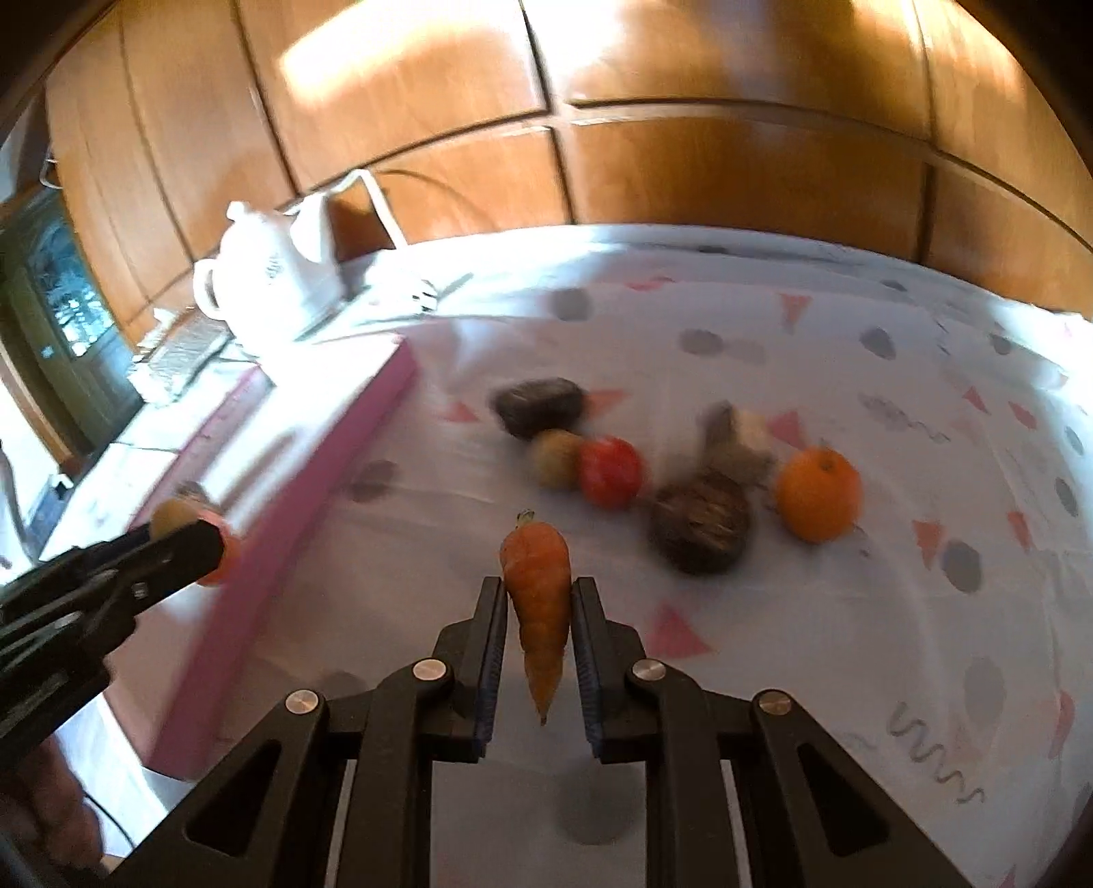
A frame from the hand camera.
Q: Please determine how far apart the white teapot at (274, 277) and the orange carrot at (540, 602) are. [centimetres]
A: about 44.3 cm
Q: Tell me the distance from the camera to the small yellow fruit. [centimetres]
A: about 18.0 cm
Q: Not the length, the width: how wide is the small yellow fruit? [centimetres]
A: about 2.1 cm
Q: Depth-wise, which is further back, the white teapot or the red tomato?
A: the white teapot
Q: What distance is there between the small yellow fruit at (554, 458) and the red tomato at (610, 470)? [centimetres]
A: about 2.5 cm
